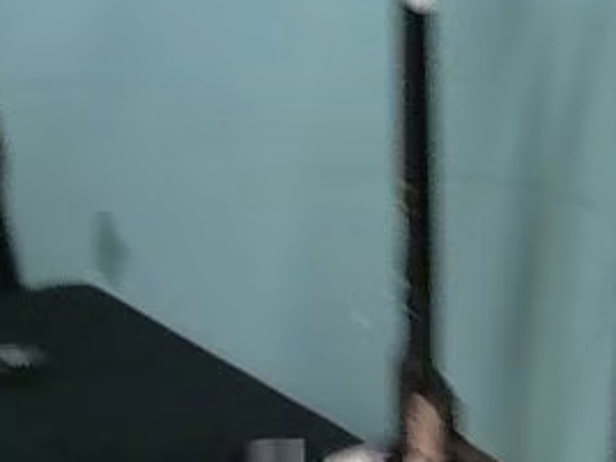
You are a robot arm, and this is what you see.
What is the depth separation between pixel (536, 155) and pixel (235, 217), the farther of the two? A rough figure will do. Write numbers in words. Nineteen centimetres
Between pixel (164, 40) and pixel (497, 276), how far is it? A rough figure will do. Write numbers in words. Twenty-eight centimetres
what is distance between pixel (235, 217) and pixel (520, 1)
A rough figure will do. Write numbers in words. Twenty-six centimetres
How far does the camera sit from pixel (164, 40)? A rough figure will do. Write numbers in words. Sixty centimetres
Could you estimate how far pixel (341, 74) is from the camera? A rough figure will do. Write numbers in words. Forty-nine centimetres
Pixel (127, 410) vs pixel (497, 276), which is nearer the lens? Pixel (497, 276)
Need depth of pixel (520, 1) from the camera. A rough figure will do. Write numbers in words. Forty centimetres
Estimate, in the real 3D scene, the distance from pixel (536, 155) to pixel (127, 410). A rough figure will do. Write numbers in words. Twenty-eight centimetres
